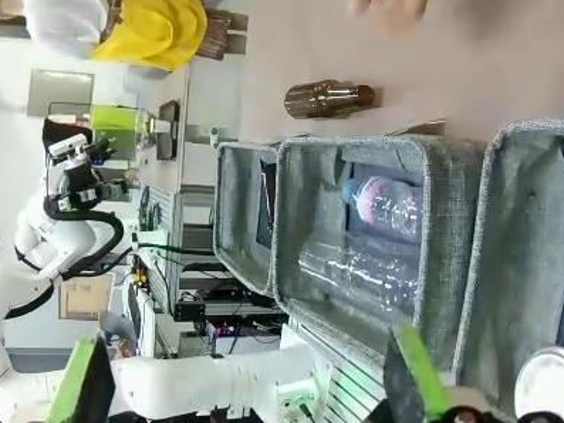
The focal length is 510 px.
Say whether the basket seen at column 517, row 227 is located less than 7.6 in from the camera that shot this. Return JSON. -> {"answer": false}
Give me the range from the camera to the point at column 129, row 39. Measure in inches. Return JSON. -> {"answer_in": 90.5}
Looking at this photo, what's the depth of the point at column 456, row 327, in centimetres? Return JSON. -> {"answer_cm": 43.8}
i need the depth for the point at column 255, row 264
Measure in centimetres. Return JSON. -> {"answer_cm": 95.1}
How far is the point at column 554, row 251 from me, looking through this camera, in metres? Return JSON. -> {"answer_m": 0.375}
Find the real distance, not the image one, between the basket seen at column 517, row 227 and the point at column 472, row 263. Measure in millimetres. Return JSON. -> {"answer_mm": 57}
